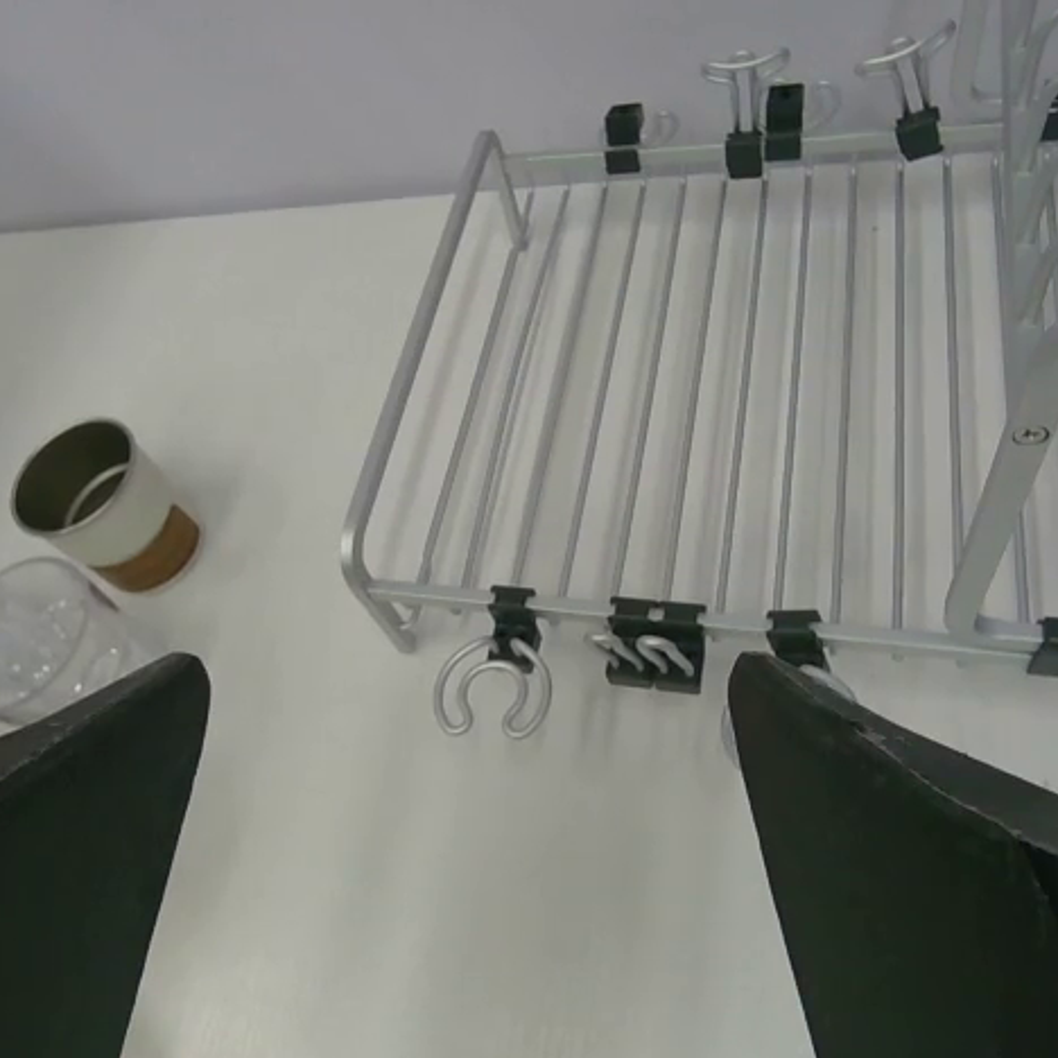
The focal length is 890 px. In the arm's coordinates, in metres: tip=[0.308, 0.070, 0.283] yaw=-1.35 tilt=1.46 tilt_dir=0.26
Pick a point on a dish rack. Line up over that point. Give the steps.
Dish rack: at (817, 396)
Going straight down, the gripper lands at: (643, 942)
Gap right in the picture ≈ 0.119 m
Gap up in the picture ≈ 0.265 m
Picture right, in the arm's axes = (cos(yaw), sin(yaw)) = (cos(-1.35), sin(-1.35)) = (0.219, -0.976)
Picture up, in the arm's axes = (-sin(yaw), cos(yaw)) = (0.976, 0.219)
Move = gap right × picture right + gap up × picture up = 0.119 × (0.219, -0.976) + 0.265 × (0.976, 0.219) = (0.285, -0.058) m
Target = tip + move = (0.308, 0.070) + (0.285, -0.058) = (0.593, 0.012) m
Distance to move = √(0.285² + (-0.058)²) = 0.291 m
Lined up already (within 0.02 m)? 0.291 ≥ 0.02, so no
